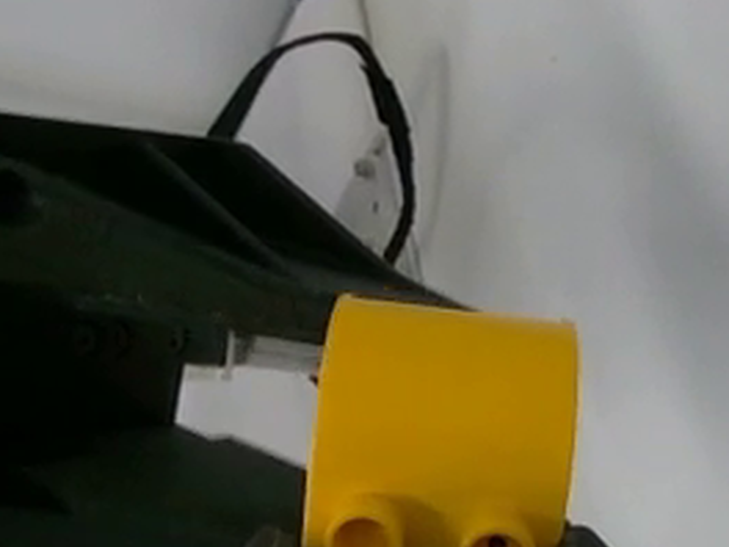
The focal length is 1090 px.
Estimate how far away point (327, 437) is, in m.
0.13
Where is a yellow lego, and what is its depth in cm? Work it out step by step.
Location: (443, 446)
Edges: (306, 509), (555, 541)
Apparent size = √((555 − 306)² + (541 − 509)²) = 251 px
True size ≈ 3.0 cm
Distance = focal length × true size ÷ apparent size = 1090 × 3.0 ÷ 251 = 13.0 cm
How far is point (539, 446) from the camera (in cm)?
12.9
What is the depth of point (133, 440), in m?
0.21
